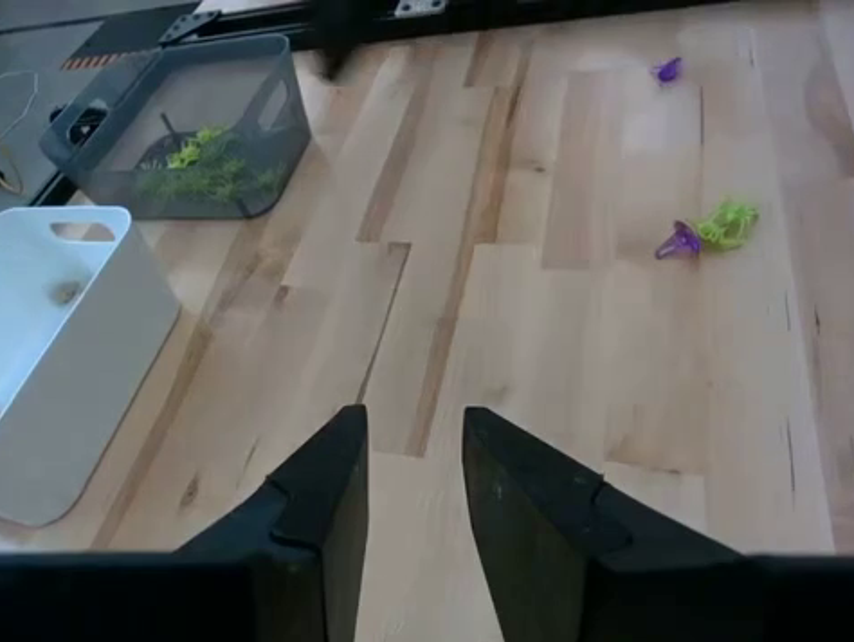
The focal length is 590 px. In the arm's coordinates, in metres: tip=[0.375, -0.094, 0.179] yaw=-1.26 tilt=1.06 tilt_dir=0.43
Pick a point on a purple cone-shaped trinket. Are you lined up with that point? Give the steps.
Purple cone-shaped trinket: at (680, 246)
Going straight down, the gripper lands: below the picture
Error right in the picture ≈ 0.144 m
Error up in the picture ≈ 0.204 m
Picture right, in the arm's axes = (cos(yaw), sin(yaw)) = (cos(-1.26), sin(-1.26)) = (0.306, -0.952)
Picture up, in the arm's axes = (-sin(yaw), cos(yaw)) = (0.952, 0.306)
Move = error right × picture right + error up × picture up = 0.144 × (0.306, -0.952) + 0.204 × (0.952, 0.306) = (0.238, -0.075) m
Target = tip + move = (0.375, -0.094) + (0.238, -0.075) = (0.613, -0.169) m
Length of the move = √(0.238² + (-0.075)²) = 0.250 m
Lined up (within 0.02 m)? 0.250 ≥ 0.02, so no
